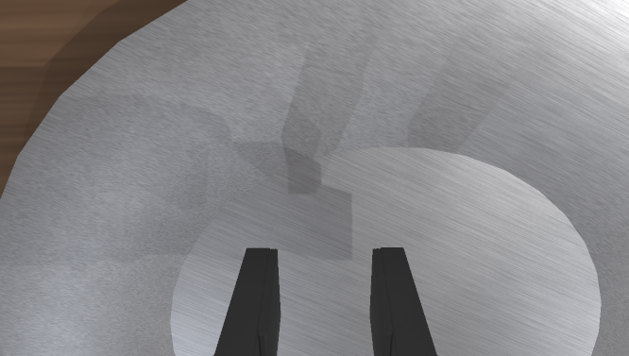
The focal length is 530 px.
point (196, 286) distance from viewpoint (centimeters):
17.6
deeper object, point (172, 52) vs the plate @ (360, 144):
plate @ (360, 144)
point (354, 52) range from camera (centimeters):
13.3
